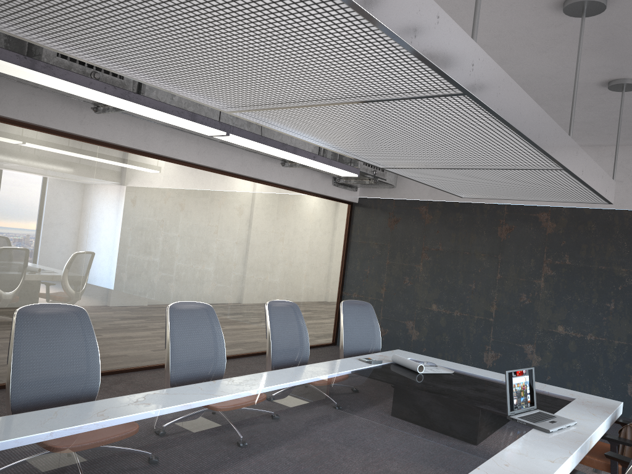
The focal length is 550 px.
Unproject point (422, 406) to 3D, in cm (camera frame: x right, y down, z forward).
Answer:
(65, 103, 333)

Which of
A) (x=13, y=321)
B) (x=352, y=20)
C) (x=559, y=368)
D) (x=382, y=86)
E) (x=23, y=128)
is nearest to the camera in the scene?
(x=352, y=20)

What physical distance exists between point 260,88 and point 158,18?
0.73m

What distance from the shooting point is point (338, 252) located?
9152 mm

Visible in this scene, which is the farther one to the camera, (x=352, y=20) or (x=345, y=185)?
(x=345, y=185)

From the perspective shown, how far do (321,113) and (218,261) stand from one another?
453cm

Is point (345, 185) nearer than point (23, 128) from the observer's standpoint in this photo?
No

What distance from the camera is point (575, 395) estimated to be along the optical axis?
4125mm

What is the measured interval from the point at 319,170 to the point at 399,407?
475 centimetres

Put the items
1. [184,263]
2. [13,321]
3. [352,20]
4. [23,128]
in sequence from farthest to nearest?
[184,263] > [23,128] > [13,321] > [352,20]

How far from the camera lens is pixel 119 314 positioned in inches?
234

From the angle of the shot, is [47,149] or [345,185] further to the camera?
[345,185]

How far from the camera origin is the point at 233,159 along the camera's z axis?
6.91 meters

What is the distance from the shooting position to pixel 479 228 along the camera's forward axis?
796 cm

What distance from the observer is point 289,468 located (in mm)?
2191

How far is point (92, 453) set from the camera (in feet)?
6.94

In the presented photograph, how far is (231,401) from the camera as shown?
2.98 meters

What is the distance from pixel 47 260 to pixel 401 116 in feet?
13.3

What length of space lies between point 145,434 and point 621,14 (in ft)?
12.2

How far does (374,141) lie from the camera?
3333 millimetres

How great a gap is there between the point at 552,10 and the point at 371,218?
223 inches

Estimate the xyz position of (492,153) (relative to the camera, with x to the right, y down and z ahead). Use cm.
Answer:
(105, -50, 327)

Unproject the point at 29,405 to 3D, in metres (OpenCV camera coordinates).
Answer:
(-1.43, 0.84, 2.72)
